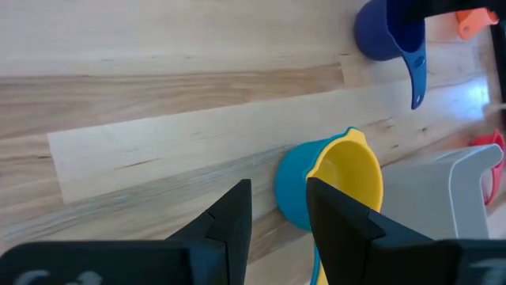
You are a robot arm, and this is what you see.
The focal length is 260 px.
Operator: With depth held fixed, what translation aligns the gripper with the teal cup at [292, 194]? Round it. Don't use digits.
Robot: Two centimetres right and five centimetres down
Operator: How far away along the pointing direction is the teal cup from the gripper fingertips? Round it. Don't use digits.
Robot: Eight centimetres
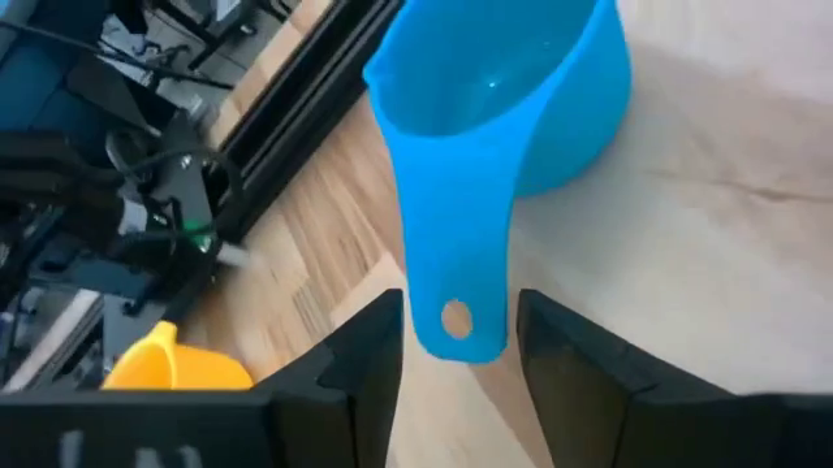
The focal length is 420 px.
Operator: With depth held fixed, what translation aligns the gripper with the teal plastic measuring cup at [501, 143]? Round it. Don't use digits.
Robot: One centimetre right and four centimetres up
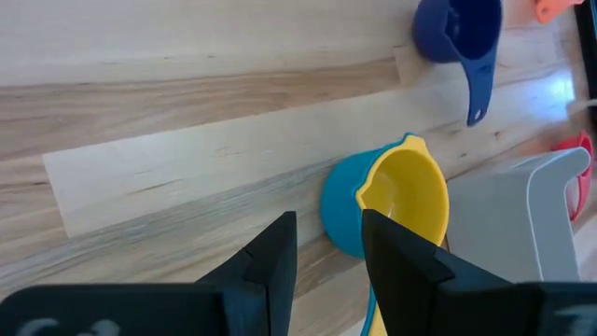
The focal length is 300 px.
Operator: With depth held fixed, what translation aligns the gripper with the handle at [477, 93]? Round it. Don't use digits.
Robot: Sixteen centimetres right and three centimetres up
